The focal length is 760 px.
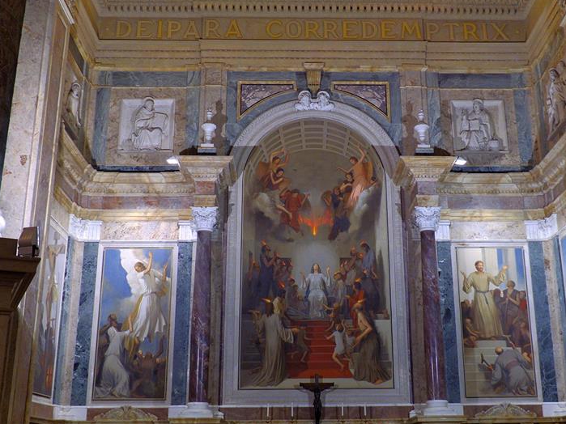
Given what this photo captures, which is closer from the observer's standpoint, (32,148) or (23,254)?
(23,254)

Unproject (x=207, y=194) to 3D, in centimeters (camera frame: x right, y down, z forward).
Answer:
(-161, -37, 1639)

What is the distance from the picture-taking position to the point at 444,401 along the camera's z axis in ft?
50.1

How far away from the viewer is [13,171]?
1147cm

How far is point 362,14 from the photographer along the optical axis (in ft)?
59.5

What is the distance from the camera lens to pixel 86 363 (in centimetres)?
1588

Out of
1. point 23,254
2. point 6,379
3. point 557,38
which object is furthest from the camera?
point 557,38

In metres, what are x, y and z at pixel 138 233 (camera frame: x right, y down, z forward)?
(-3.17, 0.47, 16.84)

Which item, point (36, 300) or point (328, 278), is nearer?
point (36, 300)

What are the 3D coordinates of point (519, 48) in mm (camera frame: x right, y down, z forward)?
(5641, -3893, 17921)

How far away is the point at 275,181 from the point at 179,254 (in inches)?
118

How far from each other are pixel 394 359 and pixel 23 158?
8852mm

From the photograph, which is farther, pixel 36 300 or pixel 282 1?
pixel 282 1

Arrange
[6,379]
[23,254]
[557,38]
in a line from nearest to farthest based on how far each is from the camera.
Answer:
[23,254], [6,379], [557,38]

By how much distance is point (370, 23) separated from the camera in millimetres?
18123

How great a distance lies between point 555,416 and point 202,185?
28.6 feet

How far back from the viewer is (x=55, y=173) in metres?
13.6

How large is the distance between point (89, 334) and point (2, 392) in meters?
5.75

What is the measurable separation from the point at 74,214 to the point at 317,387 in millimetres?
6343

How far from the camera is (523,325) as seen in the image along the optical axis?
53.0ft

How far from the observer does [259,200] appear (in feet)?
58.3

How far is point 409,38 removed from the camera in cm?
1796

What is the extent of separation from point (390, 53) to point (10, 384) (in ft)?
37.5
